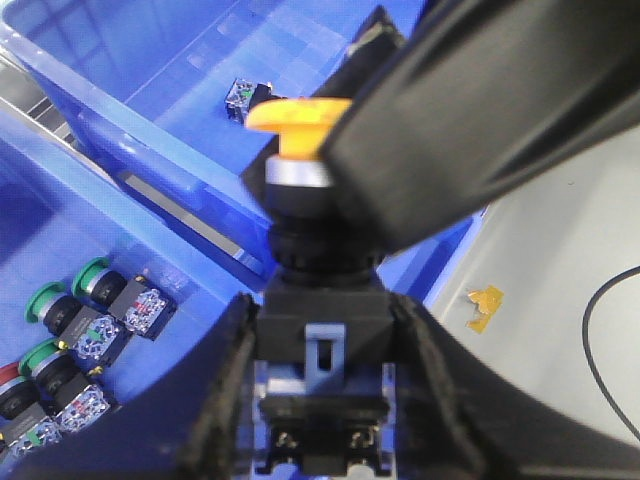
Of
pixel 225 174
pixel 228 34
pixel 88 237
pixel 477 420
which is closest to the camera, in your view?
pixel 477 420

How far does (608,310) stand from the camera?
1.196 metres

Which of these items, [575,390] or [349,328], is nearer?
[349,328]

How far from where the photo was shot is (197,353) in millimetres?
90

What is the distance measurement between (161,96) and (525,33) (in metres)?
0.498

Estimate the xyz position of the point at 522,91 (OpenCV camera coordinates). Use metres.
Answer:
(0.032, -0.020, 0.078)

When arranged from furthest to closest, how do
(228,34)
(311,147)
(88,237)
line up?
(228,34) → (88,237) → (311,147)

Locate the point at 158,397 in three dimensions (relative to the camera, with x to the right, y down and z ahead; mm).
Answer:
(-24, 27, 73)

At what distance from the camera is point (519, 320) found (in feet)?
3.928

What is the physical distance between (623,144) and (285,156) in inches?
62.49

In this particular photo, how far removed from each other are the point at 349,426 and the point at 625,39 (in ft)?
0.295

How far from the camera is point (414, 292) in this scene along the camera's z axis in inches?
37.74

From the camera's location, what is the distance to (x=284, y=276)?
0.362 feet

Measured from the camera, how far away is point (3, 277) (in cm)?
43.3

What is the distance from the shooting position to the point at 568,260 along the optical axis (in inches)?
49.64

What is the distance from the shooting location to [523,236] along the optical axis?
1.301 meters

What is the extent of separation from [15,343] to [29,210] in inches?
4.85

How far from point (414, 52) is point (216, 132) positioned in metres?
0.457

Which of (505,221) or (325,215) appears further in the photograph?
(505,221)

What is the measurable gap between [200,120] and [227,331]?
446 millimetres

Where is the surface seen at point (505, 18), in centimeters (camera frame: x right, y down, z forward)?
(2.9, -3.1, 7.7)

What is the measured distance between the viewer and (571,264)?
1256 millimetres
